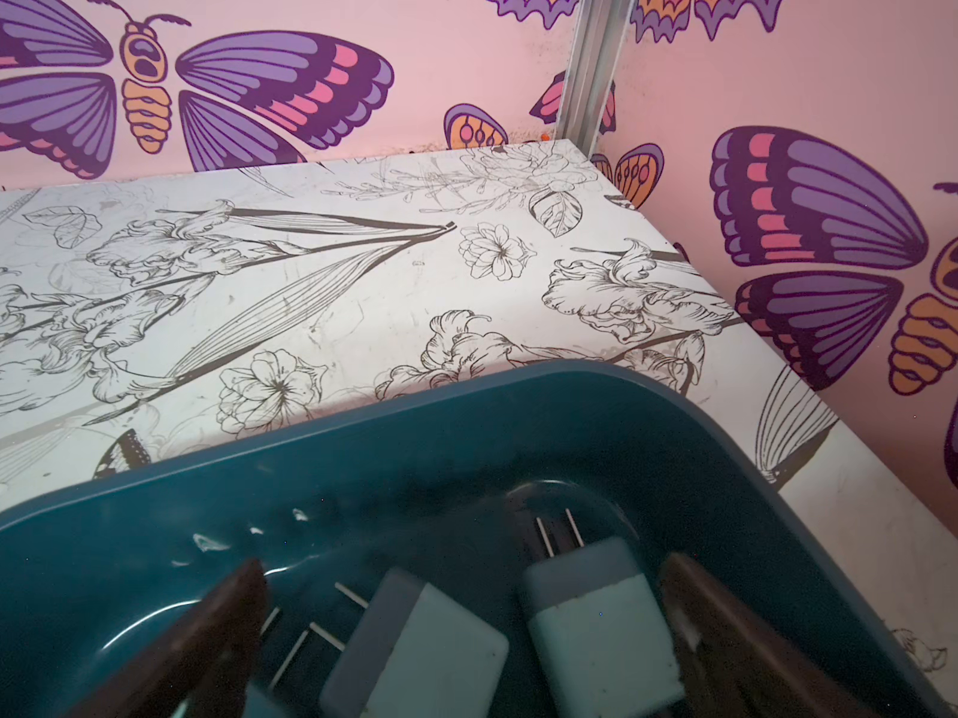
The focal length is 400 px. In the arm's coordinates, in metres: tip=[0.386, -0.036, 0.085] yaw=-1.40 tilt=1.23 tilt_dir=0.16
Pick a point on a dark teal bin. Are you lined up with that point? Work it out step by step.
Dark teal bin: at (400, 482)
Going straight down, the gripper lands at: (462, 633)
Error right in the image ≈ -0.026 m
Error up in the image ≈ 0.046 m
Image right, in the arm's axes = (cos(yaw), sin(yaw)) = (cos(-1.40), sin(-1.40)) = (0.170, -0.985)
Image up, in the arm's axes = (-sin(yaw), cos(yaw)) = (0.985, 0.170)
Move = error right × image right + error up × image up = -0.026 × (0.170, -0.985) + 0.046 × (0.985, 0.170) = (0.041, 0.033) m
New position = tip + move = (0.386, -0.036) + (0.041, 0.033) = (0.427, -0.003) m
Length of the move = √(0.041² + 0.033²) = 0.053 m
Lined up (within 0.02 m)? 0.053 ≥ 0.02, so no
